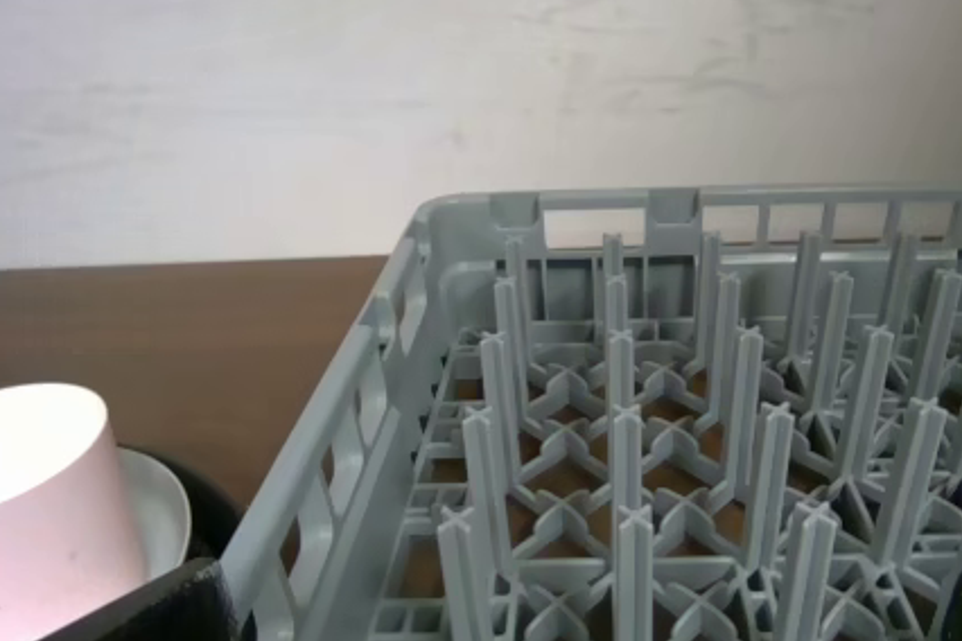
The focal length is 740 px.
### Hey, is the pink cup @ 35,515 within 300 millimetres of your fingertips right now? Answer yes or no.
yes

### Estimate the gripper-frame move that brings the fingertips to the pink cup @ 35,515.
181 millimetres left, then 84 millimetres down, then 120 millimetres forward

